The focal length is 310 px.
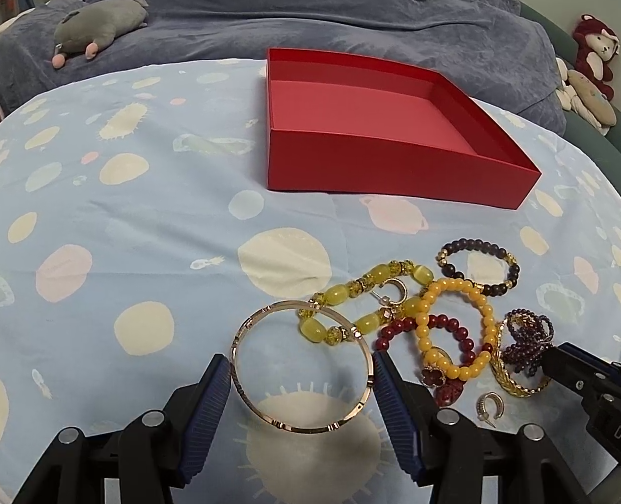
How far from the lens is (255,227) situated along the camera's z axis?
0.632ft

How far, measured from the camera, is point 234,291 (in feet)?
0.535

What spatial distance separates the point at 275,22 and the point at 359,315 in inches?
42.24

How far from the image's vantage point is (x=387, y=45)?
0.814 metres

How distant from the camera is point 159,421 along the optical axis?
0.213 ft

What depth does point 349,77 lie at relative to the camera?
36.4 cm

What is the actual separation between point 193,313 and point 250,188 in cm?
10.2

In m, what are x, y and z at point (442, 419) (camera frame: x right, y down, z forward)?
(0.036, 0.044, 0.068)

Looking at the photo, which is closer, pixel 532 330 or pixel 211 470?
pixel 211 470

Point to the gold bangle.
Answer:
(301, 368)

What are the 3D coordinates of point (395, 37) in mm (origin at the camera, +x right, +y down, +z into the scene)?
(340, -856, 970)

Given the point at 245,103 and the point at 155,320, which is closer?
the point at 155,320

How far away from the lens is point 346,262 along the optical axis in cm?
18.5

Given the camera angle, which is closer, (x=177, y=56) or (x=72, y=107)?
(x=72, y=107)

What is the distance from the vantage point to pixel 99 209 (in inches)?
7.45

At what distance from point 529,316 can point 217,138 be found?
29.1 centimetres

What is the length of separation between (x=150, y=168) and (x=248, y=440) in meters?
0.213

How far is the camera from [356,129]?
0.294 meters
